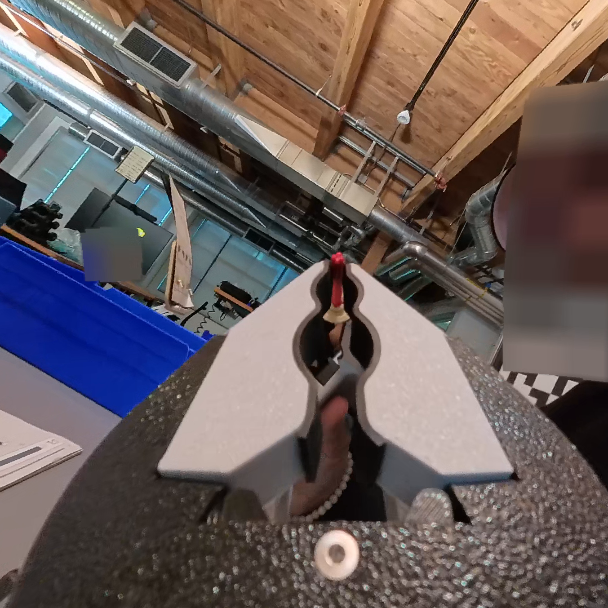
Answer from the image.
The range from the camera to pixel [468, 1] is 2.33 m.
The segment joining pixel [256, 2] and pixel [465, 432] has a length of 4.20 m.
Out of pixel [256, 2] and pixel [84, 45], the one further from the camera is pixel [84, 45].
